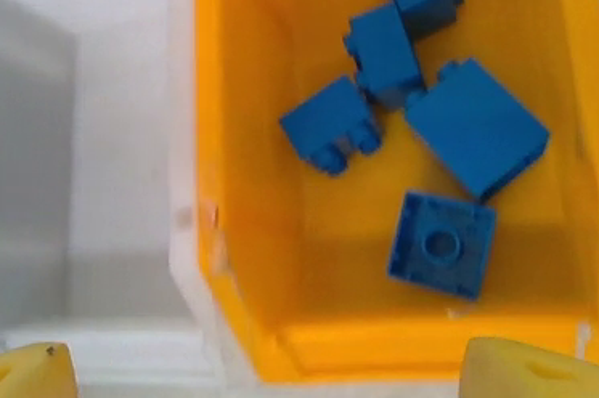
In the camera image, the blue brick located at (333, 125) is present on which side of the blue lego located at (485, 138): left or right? left
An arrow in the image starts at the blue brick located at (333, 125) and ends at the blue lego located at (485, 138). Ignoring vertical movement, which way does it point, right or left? right
